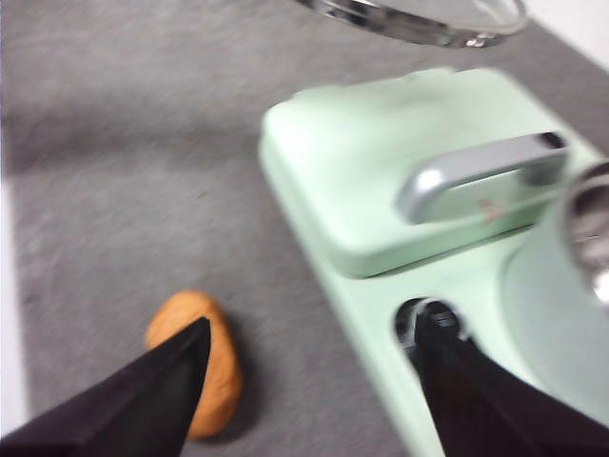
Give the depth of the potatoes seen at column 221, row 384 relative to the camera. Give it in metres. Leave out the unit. 0.27
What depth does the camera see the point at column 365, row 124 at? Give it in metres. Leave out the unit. 0.35
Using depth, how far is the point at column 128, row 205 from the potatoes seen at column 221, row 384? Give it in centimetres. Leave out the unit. 20
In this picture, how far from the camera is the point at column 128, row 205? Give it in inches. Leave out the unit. 15
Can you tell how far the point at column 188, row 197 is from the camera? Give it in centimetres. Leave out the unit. 40
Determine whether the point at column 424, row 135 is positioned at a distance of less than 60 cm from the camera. yes
